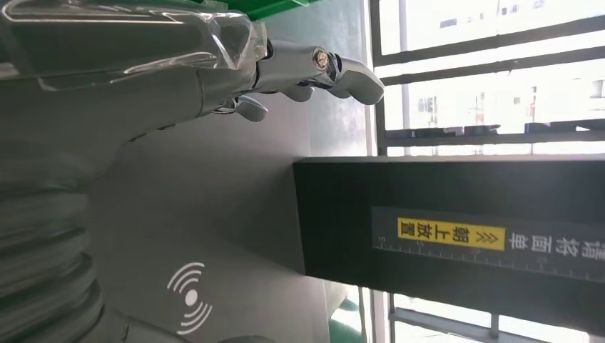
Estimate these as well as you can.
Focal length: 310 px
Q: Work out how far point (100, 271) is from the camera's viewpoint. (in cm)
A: 15.8 centimeters
